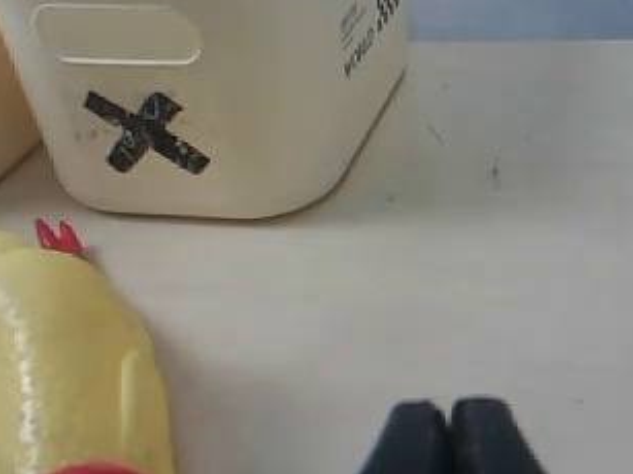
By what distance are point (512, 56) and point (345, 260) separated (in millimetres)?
245

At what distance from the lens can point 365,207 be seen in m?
0.526

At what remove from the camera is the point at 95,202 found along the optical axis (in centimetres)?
54.9

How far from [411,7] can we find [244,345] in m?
0.452

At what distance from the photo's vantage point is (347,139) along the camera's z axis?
0.543 m

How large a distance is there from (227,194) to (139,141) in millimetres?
49

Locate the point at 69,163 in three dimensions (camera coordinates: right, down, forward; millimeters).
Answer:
(-124, -38, 537)

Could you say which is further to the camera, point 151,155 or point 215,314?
point 151,155

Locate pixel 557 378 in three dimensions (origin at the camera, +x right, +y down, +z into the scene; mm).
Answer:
(95, 56, 397)

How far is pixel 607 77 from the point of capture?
0.614m

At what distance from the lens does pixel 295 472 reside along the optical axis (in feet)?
1.246

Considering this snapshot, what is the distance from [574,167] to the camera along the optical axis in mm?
528

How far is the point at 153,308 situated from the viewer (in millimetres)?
480

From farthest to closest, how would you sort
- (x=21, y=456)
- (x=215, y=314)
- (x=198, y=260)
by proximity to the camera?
(x=198, y=260) → (x=215, y=314) → (x=21, y=456)

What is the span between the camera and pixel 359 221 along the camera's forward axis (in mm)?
516

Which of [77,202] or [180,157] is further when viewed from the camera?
[77,202]

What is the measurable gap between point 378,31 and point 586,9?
26.6cm

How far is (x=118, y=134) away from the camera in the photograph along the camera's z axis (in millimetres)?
508

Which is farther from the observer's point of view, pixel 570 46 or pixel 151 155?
pixel 570 46

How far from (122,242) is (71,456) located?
212 mm

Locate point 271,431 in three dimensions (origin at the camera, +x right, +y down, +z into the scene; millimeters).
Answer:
(-17, 75, 399)

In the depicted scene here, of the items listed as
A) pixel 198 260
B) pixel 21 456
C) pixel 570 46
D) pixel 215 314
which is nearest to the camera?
pixel 21 456

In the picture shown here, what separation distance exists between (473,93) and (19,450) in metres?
0.375
